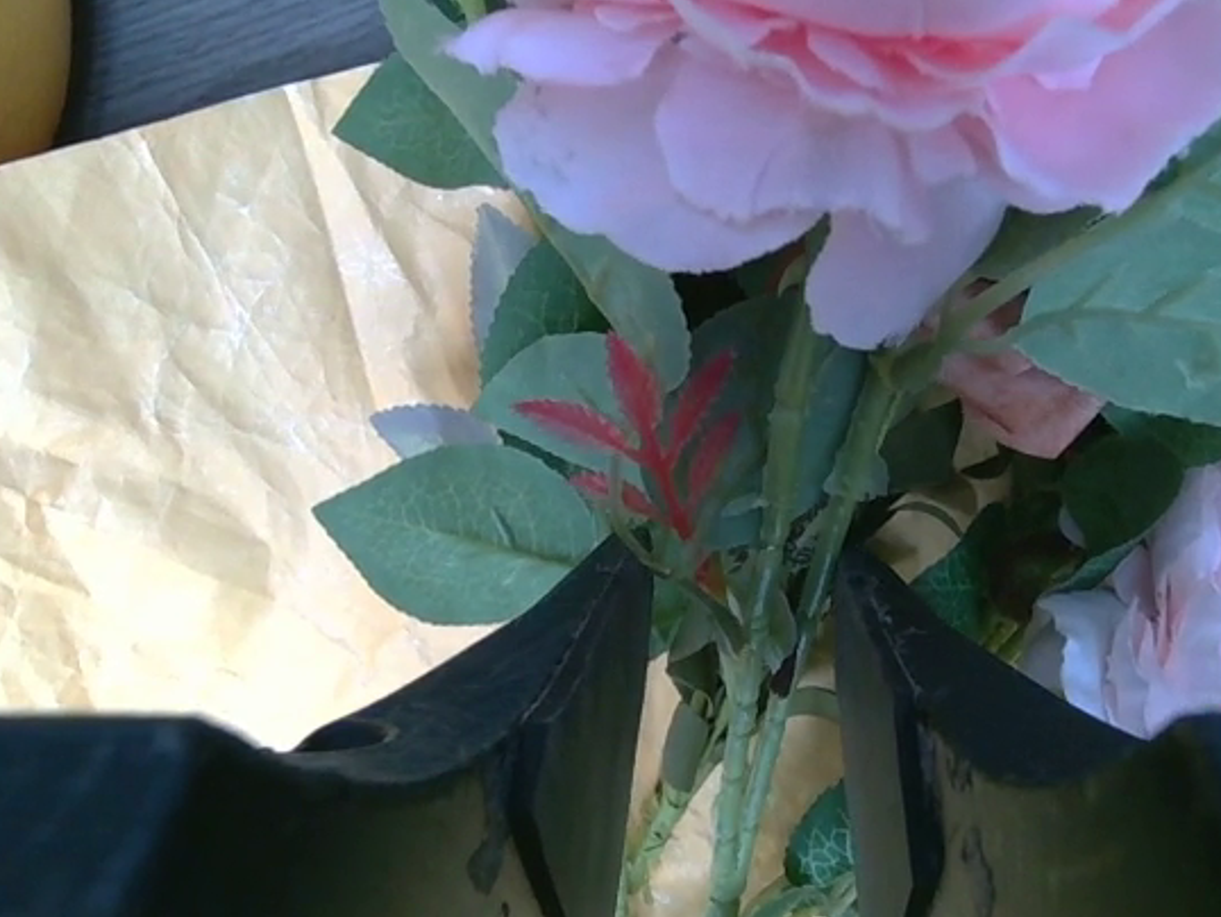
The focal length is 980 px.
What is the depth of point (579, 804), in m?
0.087
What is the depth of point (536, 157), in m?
0.083
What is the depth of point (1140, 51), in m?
0.076
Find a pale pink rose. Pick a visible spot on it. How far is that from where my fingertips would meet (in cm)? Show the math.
Where the fingertips would meet: pixel (736, 564), depth: about 14.9 cm
Pale pink rose: pixel (895, 69), depth: about 7.6 cm
Forward = object depth - fingertip depth = 7.6 - 14.9 = -7.3 cm
Right of the fingertips: about 1.4 cm
Down from the fingertips: about -4.6 cm
Straight-line distance = sqrt(forward^2 + right^2 + down^2) = sqrt((-7.3)^2 + 1.4^2 + (-4.6)^2) = 8.7 cm
